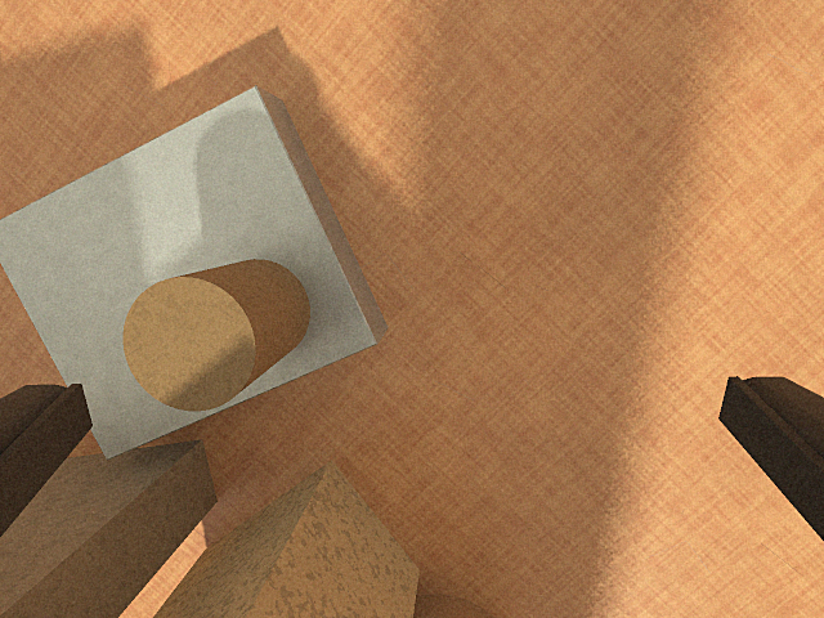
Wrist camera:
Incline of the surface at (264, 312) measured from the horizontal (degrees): 90
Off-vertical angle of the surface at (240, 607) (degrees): 0
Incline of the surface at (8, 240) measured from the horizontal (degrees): 0
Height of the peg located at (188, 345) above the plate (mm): 49
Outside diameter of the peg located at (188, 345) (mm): 33
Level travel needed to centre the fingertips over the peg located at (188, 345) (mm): 57
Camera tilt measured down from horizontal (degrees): 79
